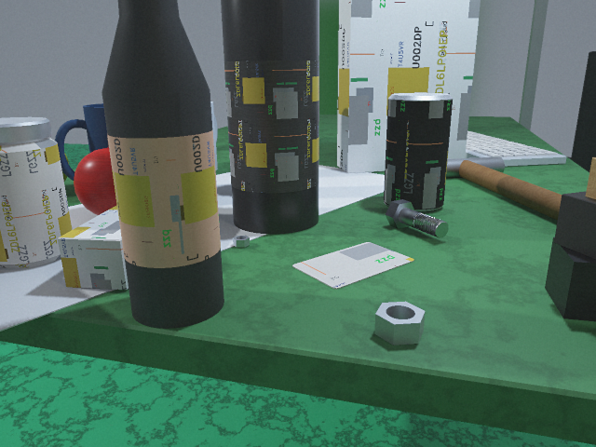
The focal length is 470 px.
Q: From the camera, how far is the nut at column 399, row 328 (inches)?
A: 10.4in
Q: Give the depth of pixel column 450, row 101 relative to the camera. (in inches)
A: 18.8in
Q: Tell me how far into the scene the can at column 417, row 149 sits, measured from the camera. (in inches)
A: 19.0in
Q: Report the depth difference of the bolt at column 408, row 217 with respect to the card at column 352, row 264. (in inches)
A: 2.7in
Q: distance the nut at column 399, row 328 and the can at column 417, row 149
(in inches)
A: 10.4in
Q: From this vantage point, how far off is pixel column 91, row 438 (inches)?
A: 46.4in
Q: The bolt at column 408, row 217 and pixel column 214, row 405: distance (inches)?
A: 40.8in
